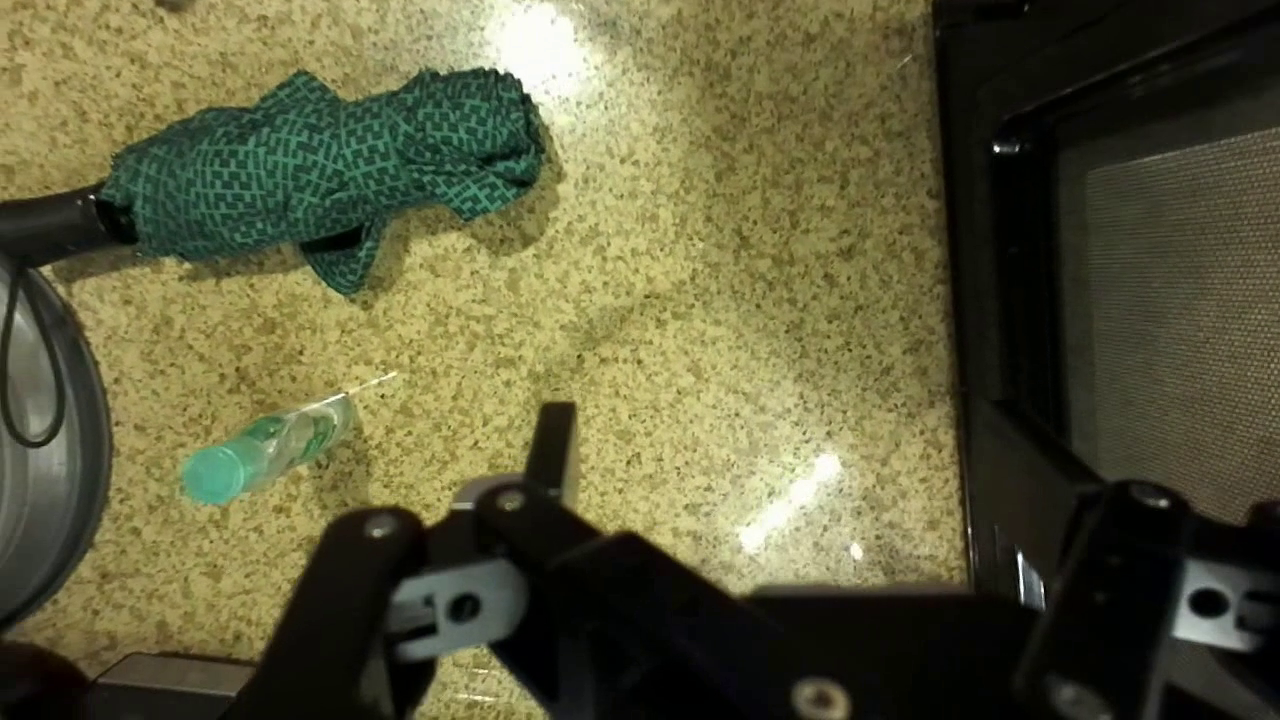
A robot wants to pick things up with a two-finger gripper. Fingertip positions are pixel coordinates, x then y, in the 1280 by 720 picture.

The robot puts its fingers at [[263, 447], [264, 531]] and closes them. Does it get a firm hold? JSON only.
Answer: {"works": false, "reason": "finger_hits_object"}

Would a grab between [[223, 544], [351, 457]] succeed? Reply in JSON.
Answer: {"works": false, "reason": "slips"}

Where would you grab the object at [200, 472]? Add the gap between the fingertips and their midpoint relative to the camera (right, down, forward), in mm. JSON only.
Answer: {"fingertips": [[232, 406], [280, 503]], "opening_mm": 48, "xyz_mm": [-173, 42, 328]}

